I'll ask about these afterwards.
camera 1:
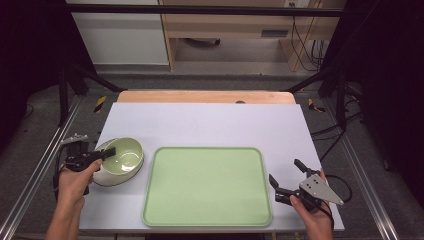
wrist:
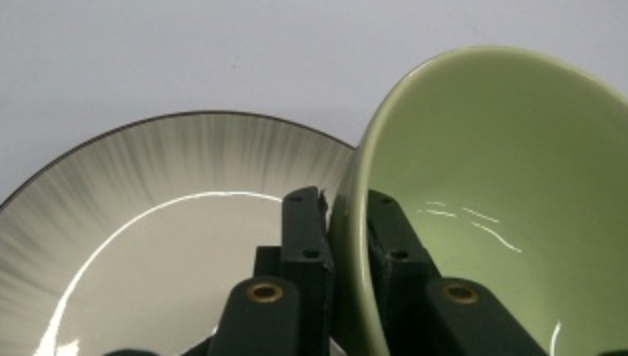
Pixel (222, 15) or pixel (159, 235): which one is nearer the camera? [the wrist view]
Pixel (159, 235).
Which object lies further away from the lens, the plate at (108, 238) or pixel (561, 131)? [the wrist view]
The plate at (108, 238).
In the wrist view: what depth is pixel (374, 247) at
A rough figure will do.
0.08 m.
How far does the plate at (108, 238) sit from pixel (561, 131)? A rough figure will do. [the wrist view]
0.15 m.
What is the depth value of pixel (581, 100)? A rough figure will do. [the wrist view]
0.11 m.
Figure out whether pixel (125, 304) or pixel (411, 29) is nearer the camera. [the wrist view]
Pixel (125, 304).
